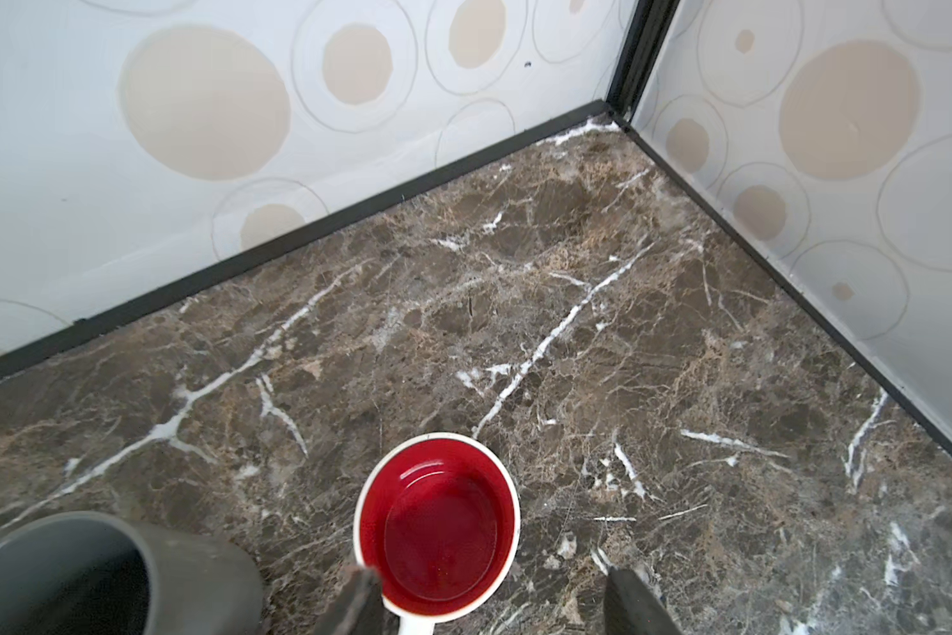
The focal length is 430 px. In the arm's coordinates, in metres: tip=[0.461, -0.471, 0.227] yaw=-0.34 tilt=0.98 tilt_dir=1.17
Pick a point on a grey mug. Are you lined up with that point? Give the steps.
Grey mug: at (36, 618)
Going straight down, the gripper lands at: (464, 605)
Gap right in the image: about -0.183 m
Gap up in the image: about -0.004 m
Image right, in the arm's axes = (cos(yaw), sin(yaw)) = (cos(-0.34), sin(-0.34)) = (0.943, -0.333)
Image up, in the arm's axes = (-sin(yaw), cos(yaw)) = (0.333, 0.943)
Move = gap right * image right + gap up * image up = -0.183 * (0.943, -0.333) + (-0.004) * (0.333, 0.943) = (-0.174, 0.057) m
Goal = tip + move = (0.461, -0.471) + (-0.174, 0.057) = (0.287, -0.414) m
Distance to move = sqrt((-0.174)^2 + 0.057^2) = 0.183 m
Lined up (within 0.02 m)? 0.183 >= 0.02, so no
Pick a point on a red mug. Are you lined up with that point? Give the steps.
Red mug: at (424, 488)
Going straight down, the gripper lands at: (464, 605)
Gap right in the image: about -0.024 m
Gap up in the image: about 0.057 m
Image right, in the arm's axes = (cos(yaw), sin(yaw)) = (cos(-0.34), sin(-0.34)) = (0.943, -0.333)
Image up, in the arm's axes = (-sin(yaw), cos(yaw)) = (0.333, 0.943)
Move = gap right * image right + gap up * image up = -0.024 * (0.943, -0.333) + 0.057 * (0.333, 0.943) = (-0.004, 0.062) m
Goal = tip + move = (0.461, -0.471) + (-0.004, 0.062) = (0.457, -0.409) m
Distance to move = sqrt((-0.004)^2 + 0.062^2) = 0.062 m
Lined up (within 0.02 m)? 0.062 >= 0.02, so no
